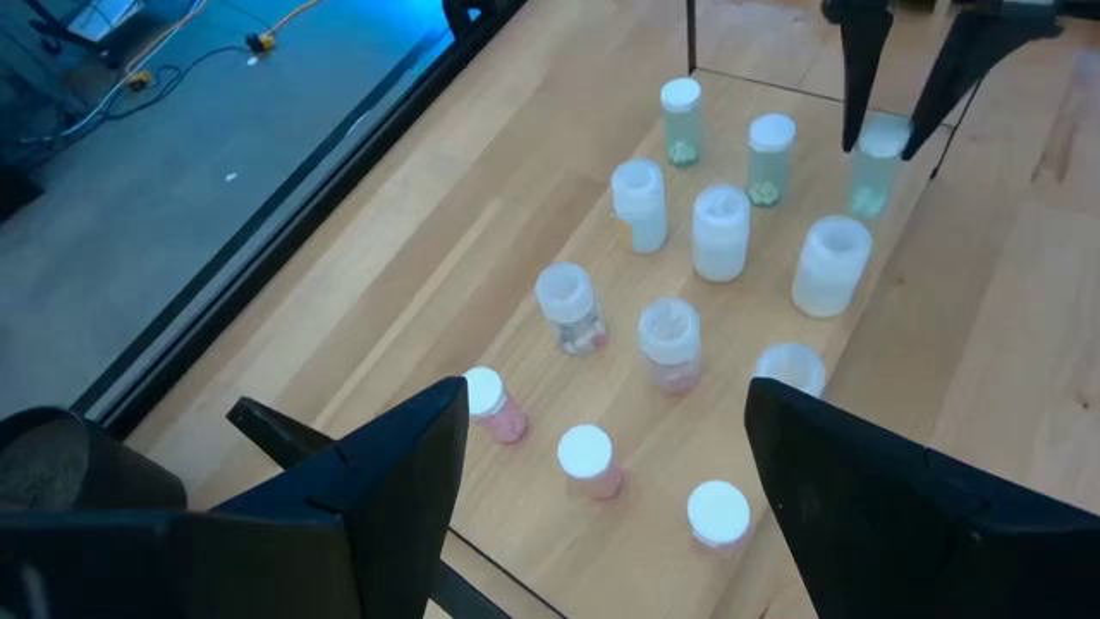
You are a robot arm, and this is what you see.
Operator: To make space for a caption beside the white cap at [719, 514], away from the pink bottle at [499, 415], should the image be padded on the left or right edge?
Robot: right
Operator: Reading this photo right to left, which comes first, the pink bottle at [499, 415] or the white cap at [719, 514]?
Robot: the white cap
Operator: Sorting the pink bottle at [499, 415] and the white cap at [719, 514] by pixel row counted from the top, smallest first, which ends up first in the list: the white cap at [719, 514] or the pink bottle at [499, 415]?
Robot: the pink bottle
